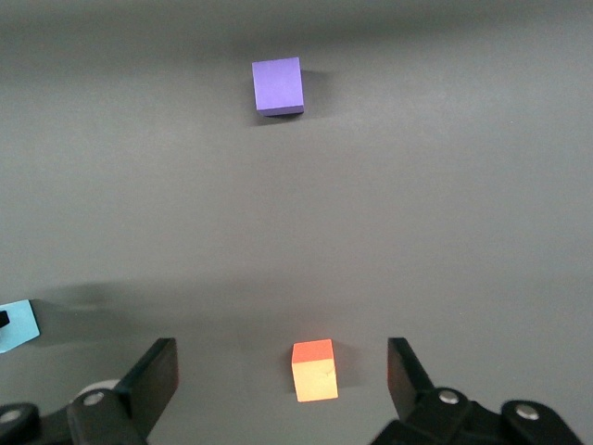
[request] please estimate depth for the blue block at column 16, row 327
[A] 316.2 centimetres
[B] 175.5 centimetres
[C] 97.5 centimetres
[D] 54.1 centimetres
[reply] [D]
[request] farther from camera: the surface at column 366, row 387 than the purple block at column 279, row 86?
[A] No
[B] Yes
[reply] [B]
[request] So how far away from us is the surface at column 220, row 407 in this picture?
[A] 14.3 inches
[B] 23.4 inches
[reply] [B]
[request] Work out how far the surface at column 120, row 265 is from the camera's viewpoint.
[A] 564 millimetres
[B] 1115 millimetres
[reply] [A]
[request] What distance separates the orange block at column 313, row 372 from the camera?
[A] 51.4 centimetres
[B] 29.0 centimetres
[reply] [A]
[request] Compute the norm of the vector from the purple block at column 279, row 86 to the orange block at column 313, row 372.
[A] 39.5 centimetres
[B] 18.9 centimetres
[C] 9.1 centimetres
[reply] [A]
